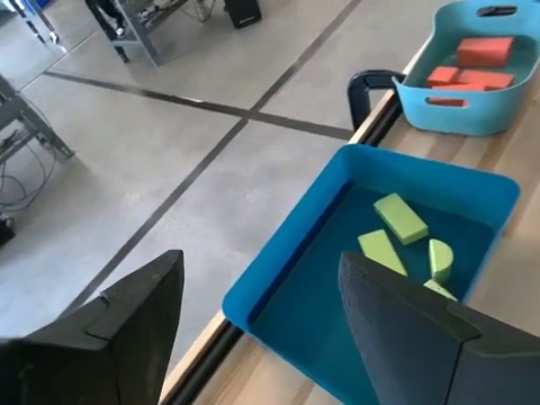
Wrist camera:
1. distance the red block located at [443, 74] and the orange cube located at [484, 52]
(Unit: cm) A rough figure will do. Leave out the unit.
6
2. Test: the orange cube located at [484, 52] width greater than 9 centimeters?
nope
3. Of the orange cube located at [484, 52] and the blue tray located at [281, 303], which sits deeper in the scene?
orange cube
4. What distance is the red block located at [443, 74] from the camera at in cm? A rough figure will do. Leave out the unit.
51
